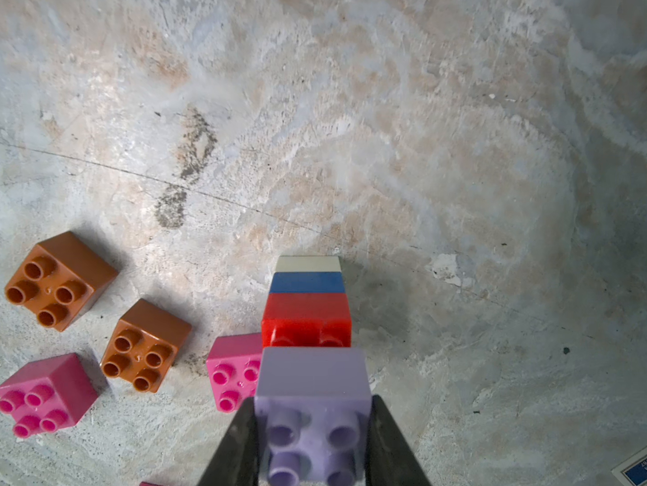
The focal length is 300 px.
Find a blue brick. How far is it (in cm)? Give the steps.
Pixel: (288, 282)
Edges: (271, 282), (343, 282)
Span in pixels = 343 - 271 = 72 px
Physical span ≈ 3.1 cm
Depth = focal length · physical span / span in pixels = 300 · 3.1 / 72 = 12.9 cm
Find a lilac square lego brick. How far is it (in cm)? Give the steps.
Pixel: (312, 403)
Edges: (257, 419), (368, 419)
Span in pixels = 368 - 257 = 111 px
Physical span ≈ 3.0 cm
Depth = focal length · physical span / span in pixels = 300 · 3.0 / 111 = 8.1 cm
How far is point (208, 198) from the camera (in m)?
0.150
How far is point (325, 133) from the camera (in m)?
0.141
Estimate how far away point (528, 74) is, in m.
0.133
